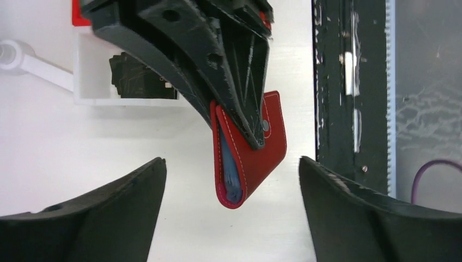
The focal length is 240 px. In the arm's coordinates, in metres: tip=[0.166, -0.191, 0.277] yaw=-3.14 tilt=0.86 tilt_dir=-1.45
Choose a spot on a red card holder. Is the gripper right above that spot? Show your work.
Red card holder: at (257, 162)
Going straight down, the gripper lands at: (233, 159)
Gap right in the picture ≈ 0.015 m
Gap up in the picture ≈ -0.005 m
Picture right, in the arm's axes = (cos(yaw), sin(yaw)) = (cos(-3.14), sin(-3.14)) = (-1.000, -0.002)
Picture up, in the arm's axes = (-sin(yaw), cos(yaw)) = (0.002, -1.000)
Move = gap right × picture right + gap up × picture up = 0.015 × (-1.000, -0.002) + (-0.005) × (0.002, -1.000) = (-0.015, 0.005) m
Goal = tip + move = (0.166, -0.191) + (-0.015, 0.005) = (0.151, -0.186) m
Length of the move = √((-0.015)² + 0.005²) = 0.016 m
Lined up (within 0.02 m)? 0.016 < 0.02, so yes
